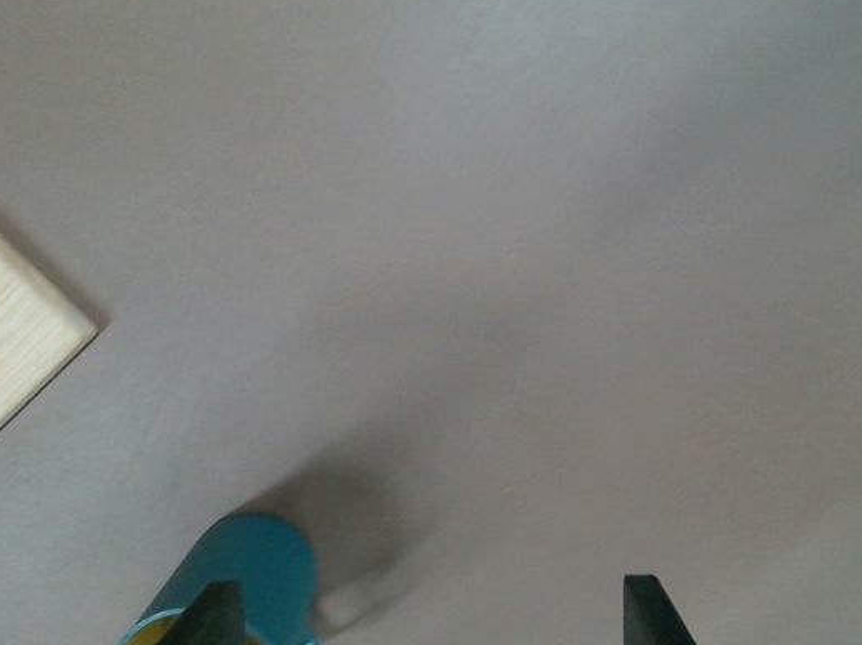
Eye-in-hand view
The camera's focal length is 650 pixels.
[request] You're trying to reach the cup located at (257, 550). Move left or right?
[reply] left
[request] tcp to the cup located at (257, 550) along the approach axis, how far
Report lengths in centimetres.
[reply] 16.8 cm
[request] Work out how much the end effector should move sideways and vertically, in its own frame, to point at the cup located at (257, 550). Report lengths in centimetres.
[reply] left: 10.3 cm, down: 6.3 cm
